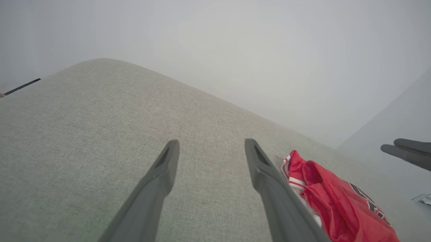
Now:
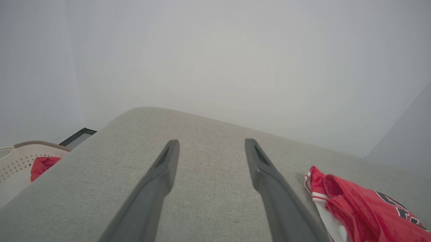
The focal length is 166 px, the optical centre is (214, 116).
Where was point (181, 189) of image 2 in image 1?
[141, 160]
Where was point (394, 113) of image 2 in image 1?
[370, 111]
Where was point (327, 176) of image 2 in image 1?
[307, 163]
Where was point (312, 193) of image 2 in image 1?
[289, 178]
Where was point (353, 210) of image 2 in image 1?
[331, 201]
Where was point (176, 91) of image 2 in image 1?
[153, 49]
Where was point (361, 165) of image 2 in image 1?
[334, 155]
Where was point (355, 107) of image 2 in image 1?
[336, 98]
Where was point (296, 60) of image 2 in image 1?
[292, 37]
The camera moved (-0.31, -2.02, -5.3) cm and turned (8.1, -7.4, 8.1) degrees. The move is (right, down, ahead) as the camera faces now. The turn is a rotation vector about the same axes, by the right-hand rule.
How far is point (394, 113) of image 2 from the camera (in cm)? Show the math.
In image 1: (370, 111)
Lens distortion: too large to triangulate
Depth ≈ 62.3 cm
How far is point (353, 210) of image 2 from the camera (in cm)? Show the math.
In image 1: (331, 201)
Lens distortion: too large to triangulate
Depth ≈ 22.9 cm
